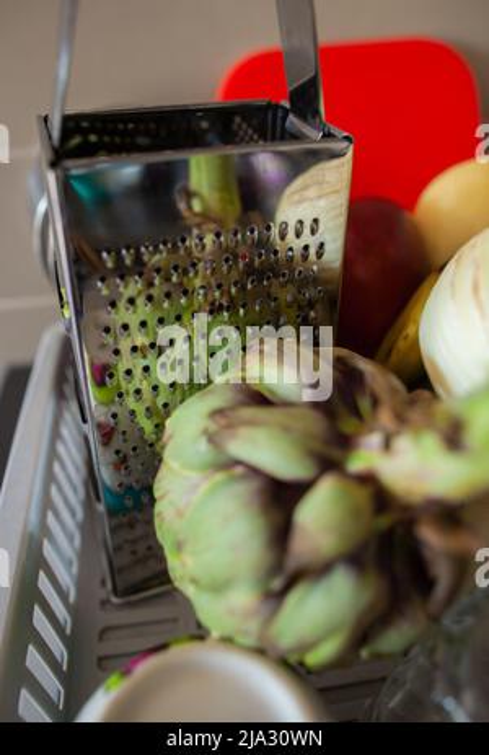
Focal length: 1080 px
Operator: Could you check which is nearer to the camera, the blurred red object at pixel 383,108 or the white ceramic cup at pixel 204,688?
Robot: white ceramic cup
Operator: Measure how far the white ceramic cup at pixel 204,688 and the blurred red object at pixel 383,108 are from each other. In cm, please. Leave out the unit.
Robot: 42.4
